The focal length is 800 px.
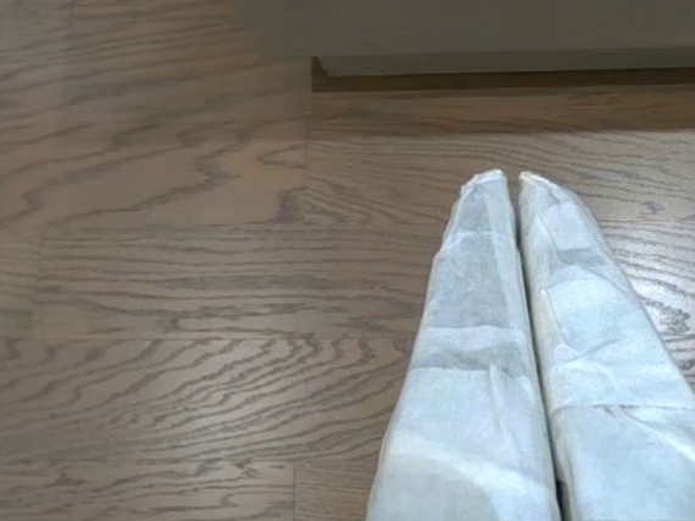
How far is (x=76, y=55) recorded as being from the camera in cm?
104.5

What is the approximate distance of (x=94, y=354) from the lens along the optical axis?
94.3cm

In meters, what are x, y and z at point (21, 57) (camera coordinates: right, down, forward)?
(-0.406, -0.259, 1.058)

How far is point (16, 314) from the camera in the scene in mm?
971

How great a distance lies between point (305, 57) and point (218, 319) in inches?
13.21

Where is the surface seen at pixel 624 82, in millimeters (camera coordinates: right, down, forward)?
(333, -213, 919)

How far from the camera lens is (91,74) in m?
1.036

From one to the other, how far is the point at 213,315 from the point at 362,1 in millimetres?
388

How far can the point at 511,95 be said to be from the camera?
938 millimetres

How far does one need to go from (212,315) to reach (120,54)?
36.3 centimetres

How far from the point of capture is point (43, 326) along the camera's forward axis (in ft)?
3.154

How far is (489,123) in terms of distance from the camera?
93.4 cm

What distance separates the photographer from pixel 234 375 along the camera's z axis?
35.88 inches

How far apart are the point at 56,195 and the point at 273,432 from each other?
39.2 centimetres

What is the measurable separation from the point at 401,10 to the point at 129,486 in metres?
0.580

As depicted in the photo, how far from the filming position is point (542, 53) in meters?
0.871

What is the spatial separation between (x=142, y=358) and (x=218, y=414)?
110 millimetres

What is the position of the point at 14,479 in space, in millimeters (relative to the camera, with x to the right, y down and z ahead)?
(-359, 239, 924)
